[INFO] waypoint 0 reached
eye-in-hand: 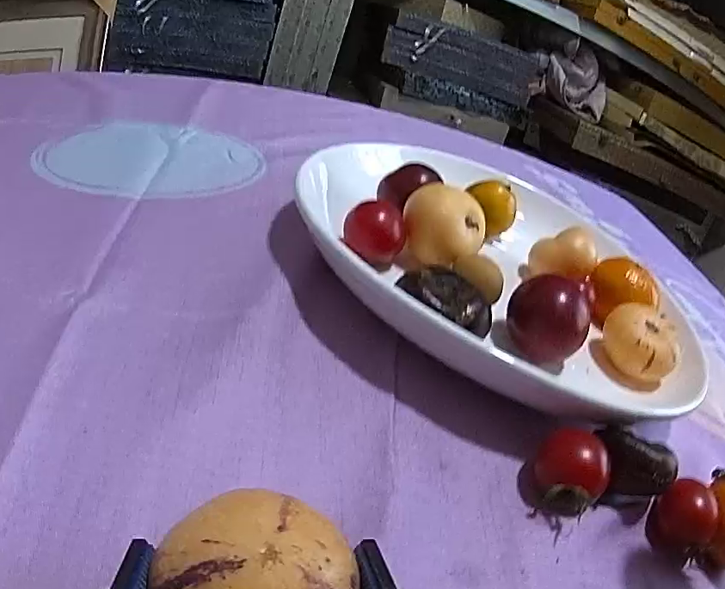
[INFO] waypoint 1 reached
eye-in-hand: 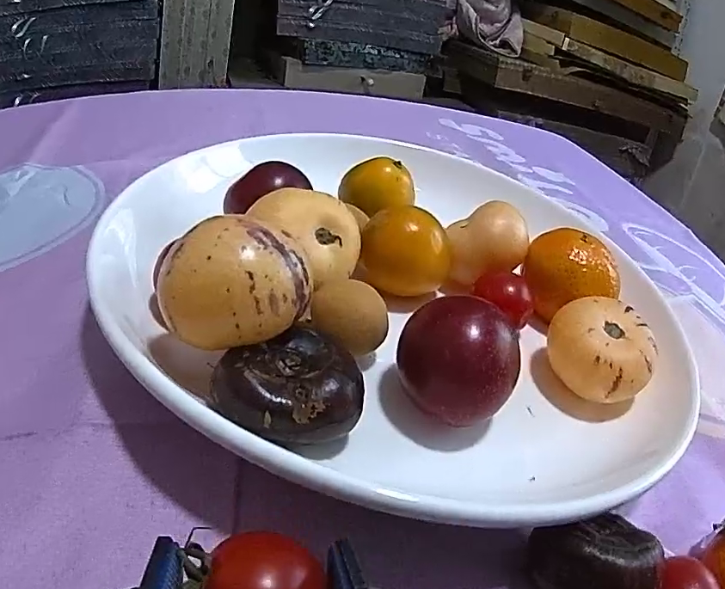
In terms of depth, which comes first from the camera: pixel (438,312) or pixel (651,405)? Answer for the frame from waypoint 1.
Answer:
Pixel (438,312).
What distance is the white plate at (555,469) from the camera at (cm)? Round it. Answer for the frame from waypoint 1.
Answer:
~16 cm.
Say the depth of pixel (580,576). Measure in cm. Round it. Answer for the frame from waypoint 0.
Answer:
~16 cm.
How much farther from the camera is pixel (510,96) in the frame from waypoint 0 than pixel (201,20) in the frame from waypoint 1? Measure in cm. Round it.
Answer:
25 cm.
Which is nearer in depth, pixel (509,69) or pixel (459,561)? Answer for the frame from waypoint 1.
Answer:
Pixel (459,561).
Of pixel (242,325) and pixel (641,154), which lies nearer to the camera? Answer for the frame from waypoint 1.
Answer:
Pixel (242,325).
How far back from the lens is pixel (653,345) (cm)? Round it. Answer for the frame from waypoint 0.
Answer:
~25 cm.
